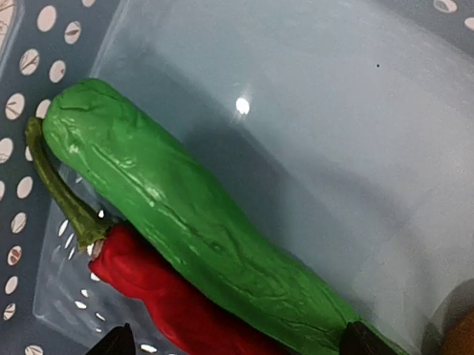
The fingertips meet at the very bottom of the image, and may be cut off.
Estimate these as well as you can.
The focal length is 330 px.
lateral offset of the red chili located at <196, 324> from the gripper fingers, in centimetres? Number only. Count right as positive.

-1.4

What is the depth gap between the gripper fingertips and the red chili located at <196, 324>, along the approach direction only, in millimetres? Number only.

12

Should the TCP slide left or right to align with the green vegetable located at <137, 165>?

left

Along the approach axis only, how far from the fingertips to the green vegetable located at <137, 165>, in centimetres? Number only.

1.8

